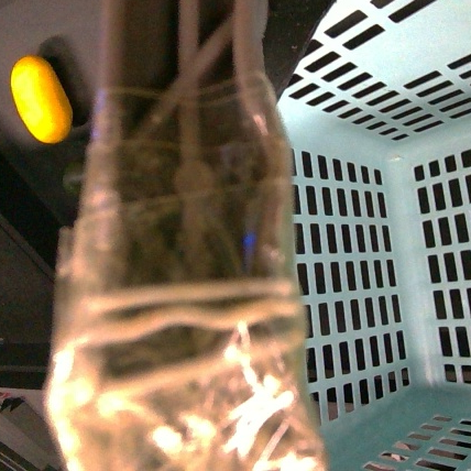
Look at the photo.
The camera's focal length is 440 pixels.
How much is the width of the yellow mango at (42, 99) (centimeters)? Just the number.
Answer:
7.3
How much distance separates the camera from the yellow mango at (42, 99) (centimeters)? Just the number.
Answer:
62.6
